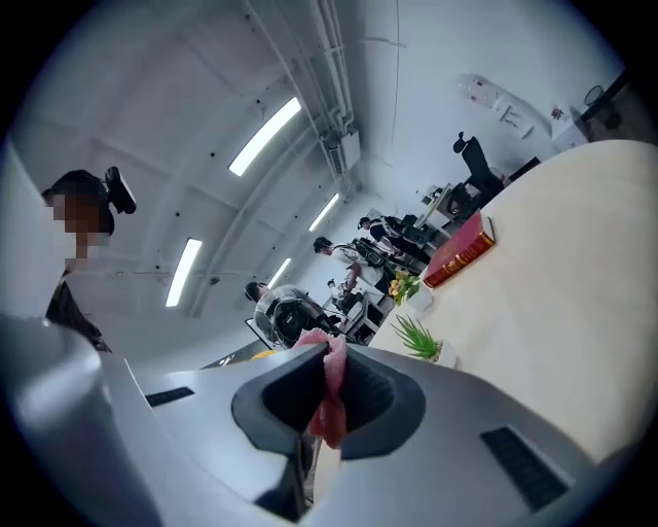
How much distance separates the camera from the spot at pixel column 209, row 323? Somewhere near 3.43 metres.
Estimate the distance from the camera to the spot at pixel column 440, row 206. It's roughly 3.05 metres from the lens.
Give the depth of the spot at pixel column 348, row 197 relative to the camera. The depth is 5.02 metres.
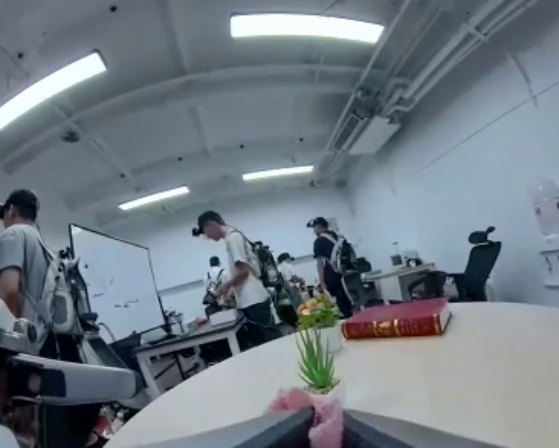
How much distance separates the camera from the spot at pixel column 419, row 286? Somewhere near 2.43 metres.
Estimate the distance from the camera to the spot at pixel column 484, row 274. It's roughly 1.49 metres from the lens.
Give the depth of the spot at pixel column 258, row 159 relative to the camera. The depth is 4.42 metres.
